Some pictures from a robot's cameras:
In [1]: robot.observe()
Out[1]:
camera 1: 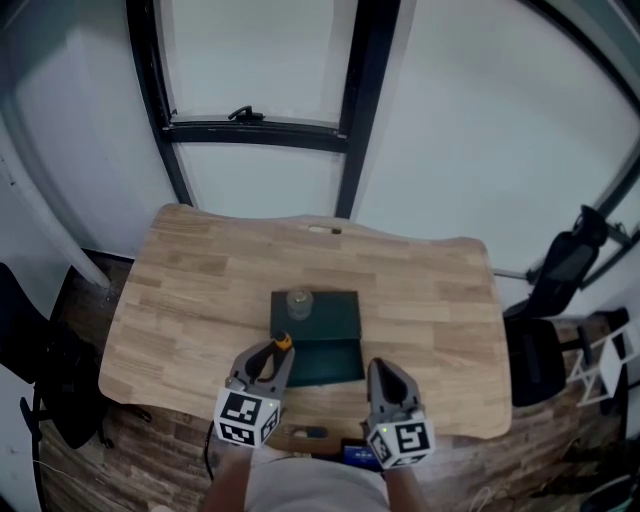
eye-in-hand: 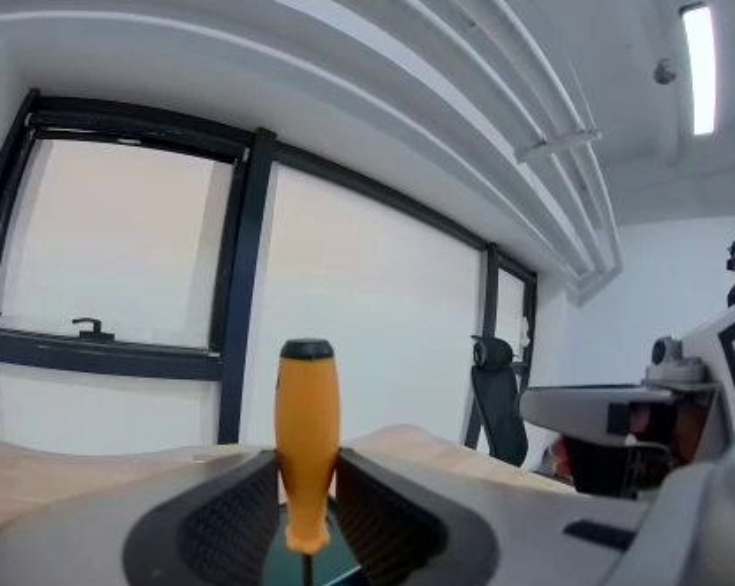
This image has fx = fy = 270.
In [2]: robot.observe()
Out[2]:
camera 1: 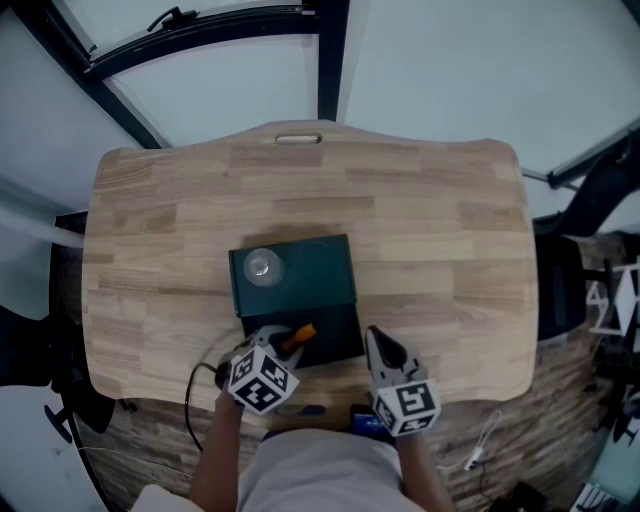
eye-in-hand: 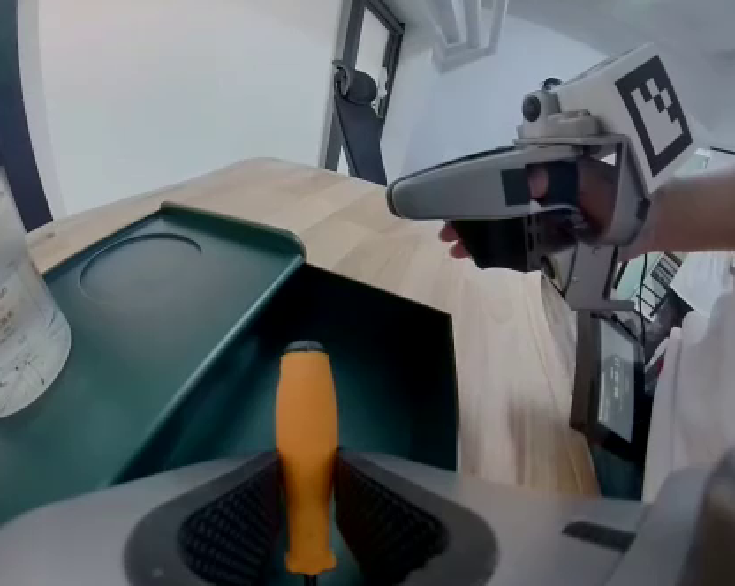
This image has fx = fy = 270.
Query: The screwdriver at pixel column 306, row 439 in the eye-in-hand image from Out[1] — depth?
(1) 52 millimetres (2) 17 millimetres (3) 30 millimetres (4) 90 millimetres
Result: (4) 90 millimetres
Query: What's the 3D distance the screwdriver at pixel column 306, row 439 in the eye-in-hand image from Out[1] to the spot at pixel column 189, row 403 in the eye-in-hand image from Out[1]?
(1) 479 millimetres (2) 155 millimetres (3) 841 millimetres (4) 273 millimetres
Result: (3) 841 millimetres
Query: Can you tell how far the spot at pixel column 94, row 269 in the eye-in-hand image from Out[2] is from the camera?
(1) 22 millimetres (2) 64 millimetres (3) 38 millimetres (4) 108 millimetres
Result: (4) 108 millimetres
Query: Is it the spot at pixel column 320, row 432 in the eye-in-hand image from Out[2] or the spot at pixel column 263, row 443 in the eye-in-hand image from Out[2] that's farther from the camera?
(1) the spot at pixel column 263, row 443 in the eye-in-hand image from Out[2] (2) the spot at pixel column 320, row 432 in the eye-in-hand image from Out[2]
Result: (1) the spot at pixel column 263, row 443 in the eye-in-hand image from Out[2]
